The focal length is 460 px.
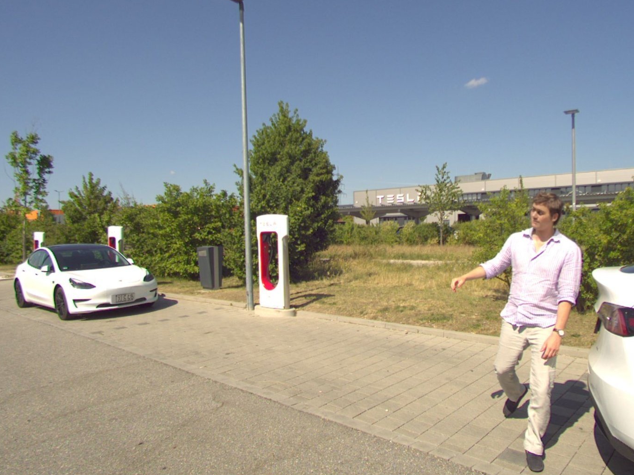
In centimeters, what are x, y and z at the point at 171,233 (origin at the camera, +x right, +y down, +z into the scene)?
(-474, -12, 1530)

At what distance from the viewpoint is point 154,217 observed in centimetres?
1582

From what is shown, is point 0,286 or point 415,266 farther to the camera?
point 0,286

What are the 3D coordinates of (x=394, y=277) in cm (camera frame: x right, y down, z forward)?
(200, 100, 1183)

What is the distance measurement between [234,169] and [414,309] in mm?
11176

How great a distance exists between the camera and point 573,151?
15492 mm

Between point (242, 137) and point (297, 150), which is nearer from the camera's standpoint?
point (242, 137)

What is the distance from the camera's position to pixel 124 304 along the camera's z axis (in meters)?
9.33

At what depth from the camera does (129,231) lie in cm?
1684

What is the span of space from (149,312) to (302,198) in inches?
199

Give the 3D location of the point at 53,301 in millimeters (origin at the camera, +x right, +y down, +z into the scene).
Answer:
(-5346, 1267, 9594)

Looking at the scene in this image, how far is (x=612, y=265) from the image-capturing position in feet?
9.81

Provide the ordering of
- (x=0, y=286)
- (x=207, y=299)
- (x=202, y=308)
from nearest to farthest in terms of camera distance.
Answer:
(x=202, y=308)
(x=207, y=299)
(x=0, y=286)

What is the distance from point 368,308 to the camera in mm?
8075

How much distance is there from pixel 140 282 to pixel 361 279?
5.40 m

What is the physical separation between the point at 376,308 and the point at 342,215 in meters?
8.55

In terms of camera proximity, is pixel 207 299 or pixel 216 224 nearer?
pixel 207 299

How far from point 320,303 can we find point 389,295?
59.3 inches

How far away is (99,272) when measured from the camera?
9.62 m

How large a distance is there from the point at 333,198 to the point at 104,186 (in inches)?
871

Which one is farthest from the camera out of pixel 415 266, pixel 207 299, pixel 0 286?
pixel 0 286

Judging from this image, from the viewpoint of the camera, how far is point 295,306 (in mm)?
8747

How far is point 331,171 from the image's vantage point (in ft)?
54.1
